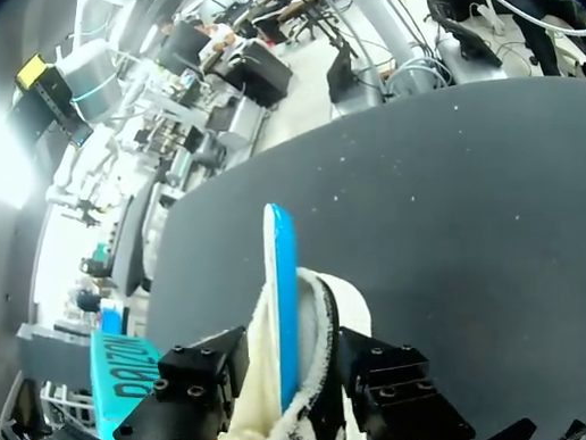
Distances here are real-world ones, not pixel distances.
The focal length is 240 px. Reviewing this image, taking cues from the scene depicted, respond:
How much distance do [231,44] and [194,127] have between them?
0.917 meters

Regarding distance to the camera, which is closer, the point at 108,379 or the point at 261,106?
the point at 108,379

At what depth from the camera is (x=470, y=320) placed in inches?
4.32

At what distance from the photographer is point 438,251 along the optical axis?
0.142 metres

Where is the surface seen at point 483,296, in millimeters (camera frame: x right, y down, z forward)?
(120, 44, 110)

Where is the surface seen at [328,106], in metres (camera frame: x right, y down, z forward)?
(0.244, -0.790, 1.519)

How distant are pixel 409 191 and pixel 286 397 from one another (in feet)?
0.538

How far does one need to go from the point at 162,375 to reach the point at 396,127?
0.245 meters

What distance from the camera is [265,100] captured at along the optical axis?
2.045 meters

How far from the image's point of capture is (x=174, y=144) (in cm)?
327.3

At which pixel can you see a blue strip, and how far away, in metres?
(282, 296), 0.107 metres

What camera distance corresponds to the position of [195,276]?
0.364 metres

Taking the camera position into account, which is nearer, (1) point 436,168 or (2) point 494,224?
(2) point 494,224

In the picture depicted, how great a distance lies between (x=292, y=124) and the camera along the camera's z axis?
173.3 centimetres

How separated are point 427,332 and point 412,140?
155mm

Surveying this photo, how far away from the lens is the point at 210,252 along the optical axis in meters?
0.353

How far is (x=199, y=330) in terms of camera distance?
30.8 cm
